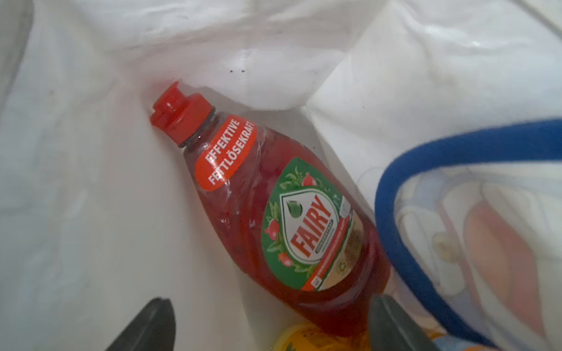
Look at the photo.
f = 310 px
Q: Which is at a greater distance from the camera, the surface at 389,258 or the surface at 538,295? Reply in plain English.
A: For the surface at 389,258 versus the surface at 538,295, the deeper object is the surface at 389,258.
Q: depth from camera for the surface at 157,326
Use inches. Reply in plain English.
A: The range from the camera to the surface at 157,326 is 3.4 inches.
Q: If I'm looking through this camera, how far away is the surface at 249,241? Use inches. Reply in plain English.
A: The camera is separated from the surface at 249,241 by 7.7 inches.
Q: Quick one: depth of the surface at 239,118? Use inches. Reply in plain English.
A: The image puts the surface at 239,118 at a depth of 7.4 inches.
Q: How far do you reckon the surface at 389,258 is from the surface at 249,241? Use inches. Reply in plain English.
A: The 3D distance between the surface at 389,258 and the surface at 249,241 comes to 3.9 inches.
